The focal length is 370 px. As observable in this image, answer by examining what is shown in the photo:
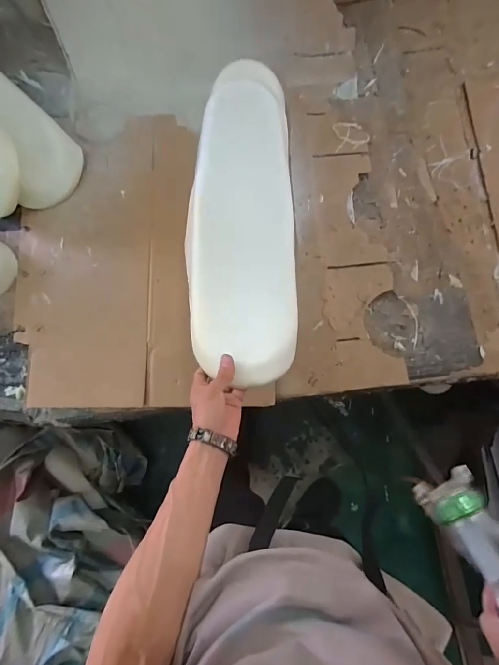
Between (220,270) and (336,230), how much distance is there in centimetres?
32.6

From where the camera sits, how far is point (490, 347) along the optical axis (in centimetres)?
70.3

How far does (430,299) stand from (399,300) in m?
0.066

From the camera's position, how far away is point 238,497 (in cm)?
101.0

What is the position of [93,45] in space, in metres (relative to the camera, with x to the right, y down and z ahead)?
(-0.316, -0.580, 0.739)

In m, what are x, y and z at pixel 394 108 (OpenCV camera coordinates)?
(0.317, -0.492, 0.801)

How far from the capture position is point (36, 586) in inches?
43.24

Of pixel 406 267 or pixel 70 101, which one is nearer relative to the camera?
pixel 406 267

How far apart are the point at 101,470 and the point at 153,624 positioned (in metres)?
1.004

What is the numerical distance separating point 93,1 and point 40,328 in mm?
638

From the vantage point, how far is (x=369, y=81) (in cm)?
81.3

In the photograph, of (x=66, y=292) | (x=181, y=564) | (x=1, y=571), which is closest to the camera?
(x=181, y=564)

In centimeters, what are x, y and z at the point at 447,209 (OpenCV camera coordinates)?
(41.1, -25.7, 76.2)

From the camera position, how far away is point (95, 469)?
1.255 m

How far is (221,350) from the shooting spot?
20.65 inches

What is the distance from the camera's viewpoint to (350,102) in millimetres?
799

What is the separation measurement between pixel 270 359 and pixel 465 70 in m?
0.850

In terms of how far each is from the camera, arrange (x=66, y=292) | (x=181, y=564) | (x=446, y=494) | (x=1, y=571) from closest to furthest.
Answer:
(x=446, y=494) < (x=181, y=564) < (x=66, y=292) < (x=1, y=571)

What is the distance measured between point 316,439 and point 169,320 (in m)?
0.873

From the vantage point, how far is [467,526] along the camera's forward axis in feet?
0.697

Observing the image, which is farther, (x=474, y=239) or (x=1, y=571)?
(x=1, y=571)

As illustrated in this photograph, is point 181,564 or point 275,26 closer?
point 181,564

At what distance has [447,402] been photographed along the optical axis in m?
1.222
